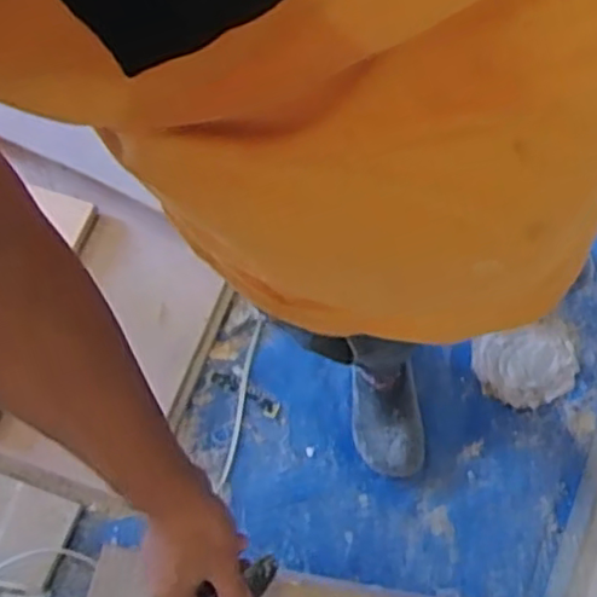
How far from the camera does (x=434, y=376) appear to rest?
1347 mm

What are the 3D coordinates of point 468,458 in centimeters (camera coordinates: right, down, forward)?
(30.1, 28.3, 130.0)

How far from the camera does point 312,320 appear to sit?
52.0cm

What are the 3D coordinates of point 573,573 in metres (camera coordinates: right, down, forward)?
(0.455, 0.455, 1.194)

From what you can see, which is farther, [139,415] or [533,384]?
[533,384]

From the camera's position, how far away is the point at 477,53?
24.8 cm

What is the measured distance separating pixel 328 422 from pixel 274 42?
3.838 feet

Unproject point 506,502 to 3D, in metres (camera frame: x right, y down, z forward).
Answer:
(0.362, 0.353, 1.266)

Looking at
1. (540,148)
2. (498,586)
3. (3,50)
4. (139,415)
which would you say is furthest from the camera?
(498,586)

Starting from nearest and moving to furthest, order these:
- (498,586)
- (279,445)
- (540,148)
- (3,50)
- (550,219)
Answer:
(3,50) < (540,148) < (550,219) < (498,586) < (279,445)

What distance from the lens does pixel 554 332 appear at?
1315 mm

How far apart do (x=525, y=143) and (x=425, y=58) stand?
64 millimetres

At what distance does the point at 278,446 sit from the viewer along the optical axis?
136.3 cm

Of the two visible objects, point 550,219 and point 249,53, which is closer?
point 249,53

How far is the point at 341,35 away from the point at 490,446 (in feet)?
3.828

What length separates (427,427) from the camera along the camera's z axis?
4.372 ft

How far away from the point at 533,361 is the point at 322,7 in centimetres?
118.5

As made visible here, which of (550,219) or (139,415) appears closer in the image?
(550,219)

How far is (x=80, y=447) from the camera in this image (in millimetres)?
504

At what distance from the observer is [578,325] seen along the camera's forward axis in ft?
4.353

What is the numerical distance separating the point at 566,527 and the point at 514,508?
0.091 m

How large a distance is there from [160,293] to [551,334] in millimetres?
700

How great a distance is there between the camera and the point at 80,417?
484mm
